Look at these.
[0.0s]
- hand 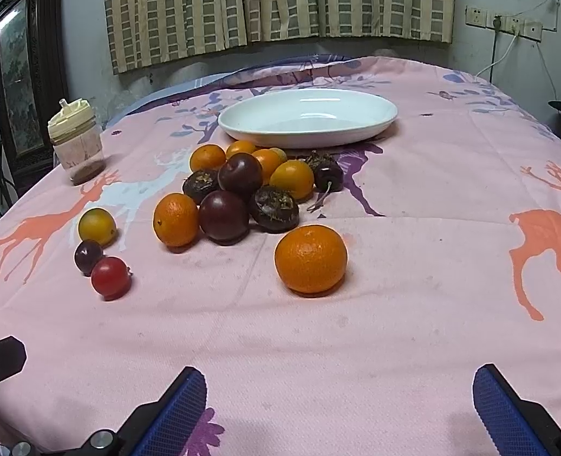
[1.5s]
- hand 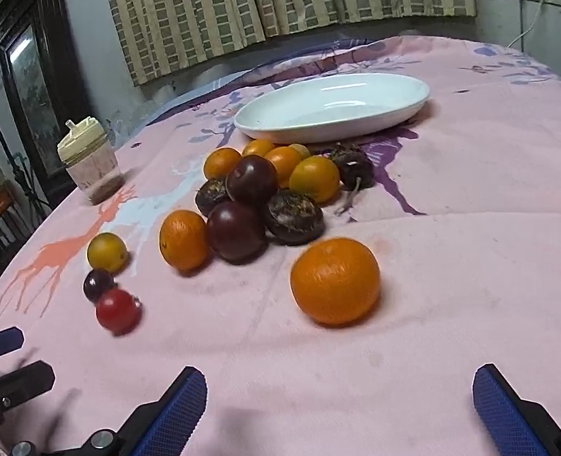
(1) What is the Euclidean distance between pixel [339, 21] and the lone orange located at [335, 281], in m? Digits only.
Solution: 1.21
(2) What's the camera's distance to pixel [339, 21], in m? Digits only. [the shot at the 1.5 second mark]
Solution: 1.05
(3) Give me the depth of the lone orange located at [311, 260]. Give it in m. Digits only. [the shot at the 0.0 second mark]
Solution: 0.20
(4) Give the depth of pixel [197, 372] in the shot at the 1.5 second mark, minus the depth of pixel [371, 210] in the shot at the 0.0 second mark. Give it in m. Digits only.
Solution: -0.18
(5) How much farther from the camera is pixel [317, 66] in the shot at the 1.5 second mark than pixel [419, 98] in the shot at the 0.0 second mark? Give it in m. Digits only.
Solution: 0.13
